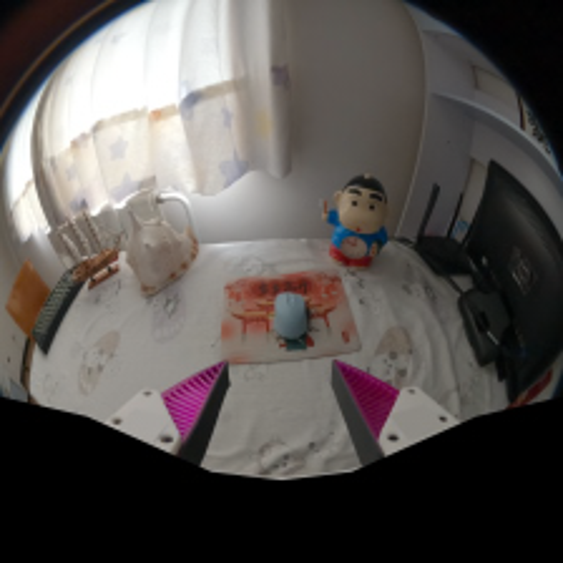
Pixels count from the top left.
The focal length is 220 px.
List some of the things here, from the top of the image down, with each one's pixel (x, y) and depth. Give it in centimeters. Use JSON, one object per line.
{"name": "cartoon boy figurine", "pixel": [360, 212], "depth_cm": 40.2}
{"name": "white ceramic pitcher", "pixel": [157, 255], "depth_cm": 42.6}
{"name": "black router", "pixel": [443, 255], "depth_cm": 52.8}
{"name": "blue computer mouse", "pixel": [290, 310], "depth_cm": 40.3}
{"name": "red mouse pad", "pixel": [247, 335], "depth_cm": 40.8}

